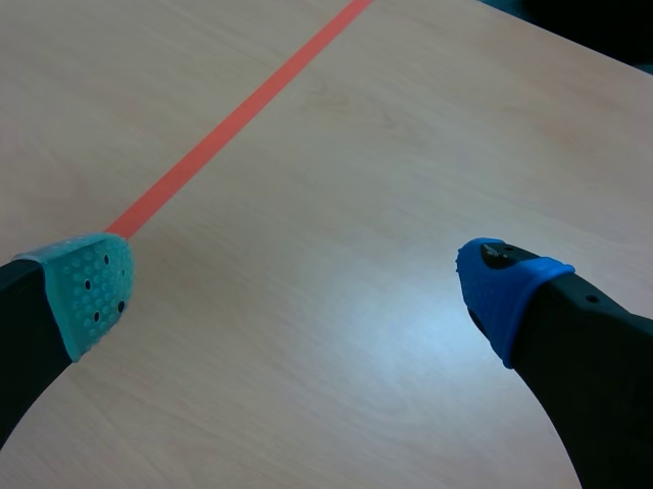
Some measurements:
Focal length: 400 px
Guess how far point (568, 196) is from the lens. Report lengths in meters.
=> Approximately 0.395 m
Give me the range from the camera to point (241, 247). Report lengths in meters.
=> Approximately 0.325 m
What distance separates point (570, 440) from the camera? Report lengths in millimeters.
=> Approximately 77 mm
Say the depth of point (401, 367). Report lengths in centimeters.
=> Approximately 29.7 cm
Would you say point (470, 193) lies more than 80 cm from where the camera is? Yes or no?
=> No
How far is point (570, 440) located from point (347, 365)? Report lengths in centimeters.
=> Approximately 22.4 cm
